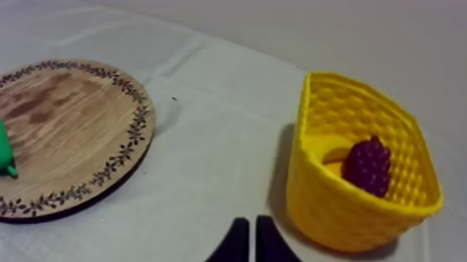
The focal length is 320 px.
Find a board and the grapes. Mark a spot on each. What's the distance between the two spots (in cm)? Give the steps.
Board: at (62, 115), depth: about 35.3 cm
Grapes: at (368, 165), depth: about 39.1 cm
Offset in the image plane: about 40.1 cm
Depth offset = 39.1 - 35.3 = 3.8 cm
Total distance = sqrt(offset in the image plane^2 + depth offset^2) = sqrt(40.1^2 + 3.8^2) = 40.3 cm
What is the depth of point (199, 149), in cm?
38.8
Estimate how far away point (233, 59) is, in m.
0.58
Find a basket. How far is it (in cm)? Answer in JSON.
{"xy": [342, 214], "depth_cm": 29.6}
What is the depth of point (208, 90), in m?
0.48
